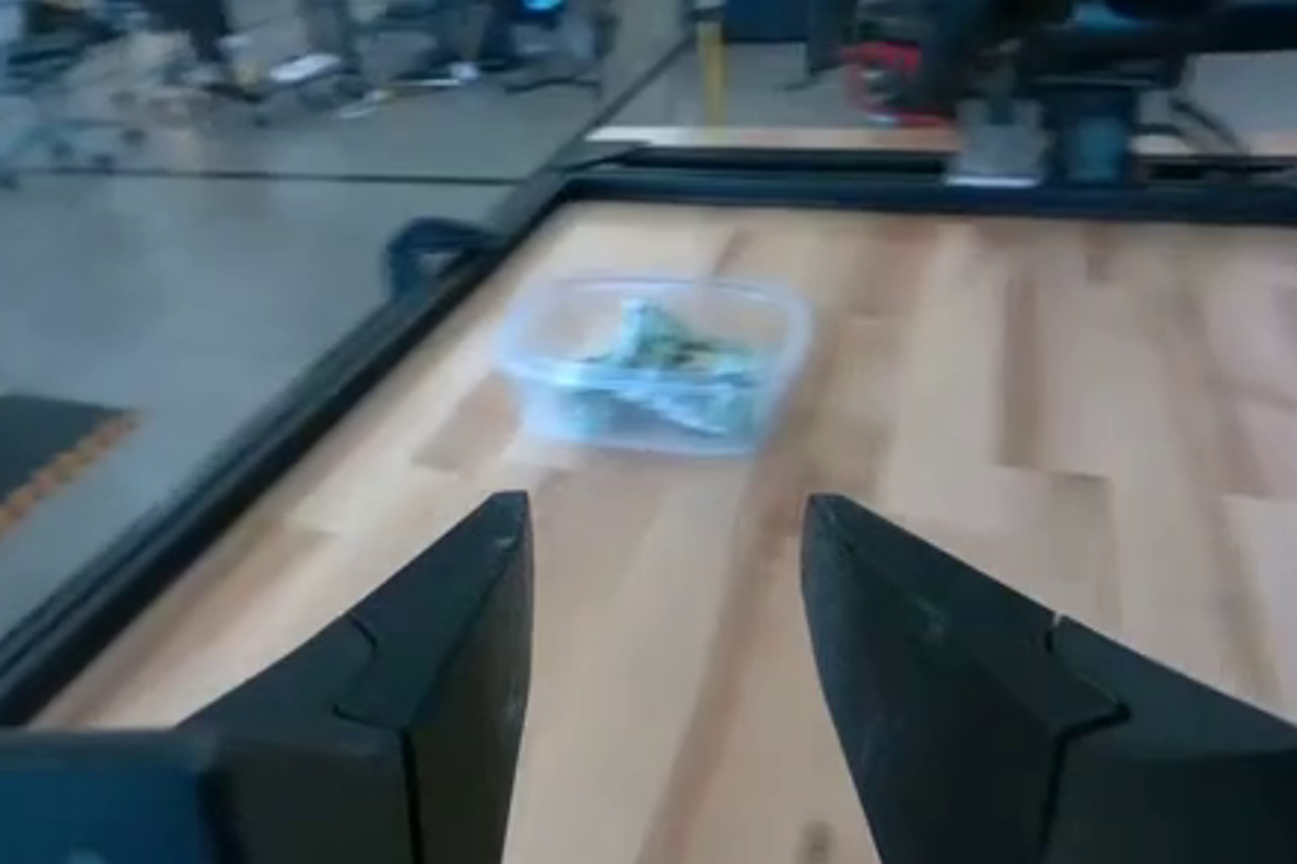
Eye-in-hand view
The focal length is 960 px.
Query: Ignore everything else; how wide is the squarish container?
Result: Approx. 5.5 inches
